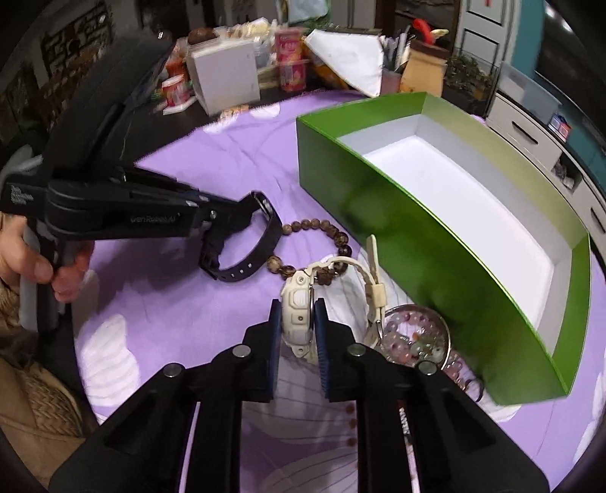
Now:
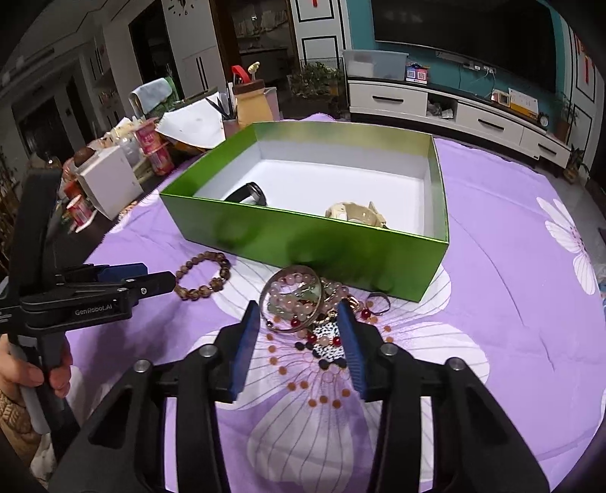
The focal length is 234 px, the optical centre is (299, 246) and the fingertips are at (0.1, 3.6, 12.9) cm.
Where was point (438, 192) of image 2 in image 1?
[577, 317]
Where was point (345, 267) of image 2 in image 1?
[469, 338]
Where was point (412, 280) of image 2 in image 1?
[507, 385]
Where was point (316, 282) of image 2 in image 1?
[441, 343]
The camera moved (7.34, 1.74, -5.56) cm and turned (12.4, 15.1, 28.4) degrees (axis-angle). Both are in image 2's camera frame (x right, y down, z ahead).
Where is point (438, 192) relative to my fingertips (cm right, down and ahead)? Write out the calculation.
In image 1: (577, 317)
Lens distortion: too large to triangulate
Estimated depth ~ 17.3 cm
Right of the camera ~ 12.1 cm
Down from the camera ~ -4.7 cm
Offset = (right, down, depth) - fingertips = (12.1, -4.7, 17.3) - (0.1, 3.6, 12.9) = (12.0, -8.3, 4.4) cm
Would closing now pinch that exact spot? no
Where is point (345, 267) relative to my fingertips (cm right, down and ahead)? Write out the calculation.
In image 1: (469, 338)
Lens distortion: too large to triangulate
Estimated depth ~ 18.2 cm
Right of the camera = (x - centre x) * depth / focal length = (345 - 299) * 18.2 / 234 = 3.6 cm
Down from the camera = (y - centre y) * depth / focal length = (267 - 246) * 18.2 / 234 = 1.6 cm
Offset = (right, down, depth) - fingertips = (3.6, 1.6, 18.2) - (0.1, 3.6, 12.9) = (3.5, -2.0, 5.3) cm
Would closing now pinch that exact spot? no
